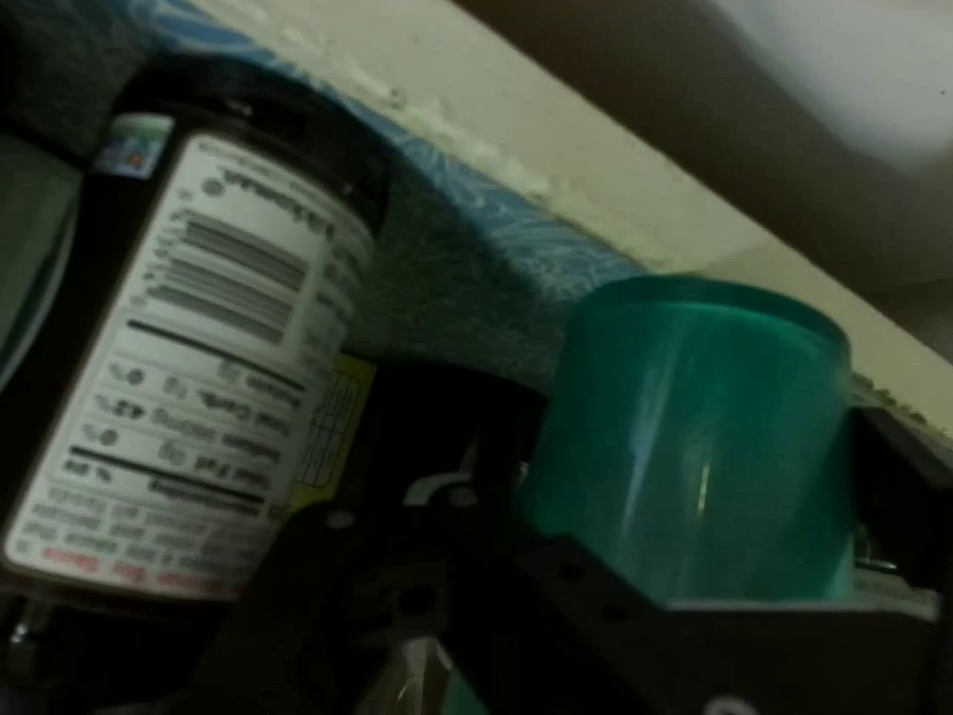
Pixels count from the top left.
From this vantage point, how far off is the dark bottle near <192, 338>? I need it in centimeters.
9.8 centimeters

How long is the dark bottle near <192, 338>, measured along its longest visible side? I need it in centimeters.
7.7 centimeters

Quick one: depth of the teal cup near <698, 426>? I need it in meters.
0.139 meters

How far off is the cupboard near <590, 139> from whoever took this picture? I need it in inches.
5.3 inches

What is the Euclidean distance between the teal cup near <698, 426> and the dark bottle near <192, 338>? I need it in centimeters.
8.9 centimeters

